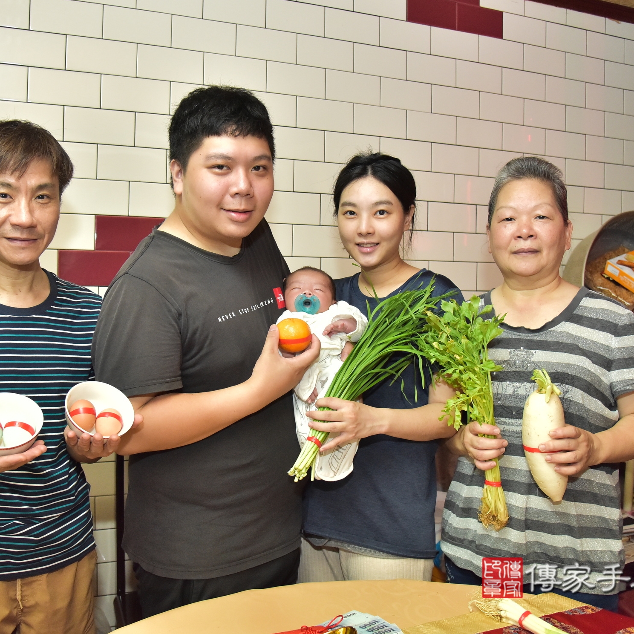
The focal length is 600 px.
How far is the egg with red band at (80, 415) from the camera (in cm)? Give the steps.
Edge pixels: (86, 399), (86, 431)
Real size ≈ 6.2 cm
Size in pixels = 431 - 399 = 32 px
Depth = focal length * real size / size in pixels = 600 * 6.2 / 32 = 116.2 cm
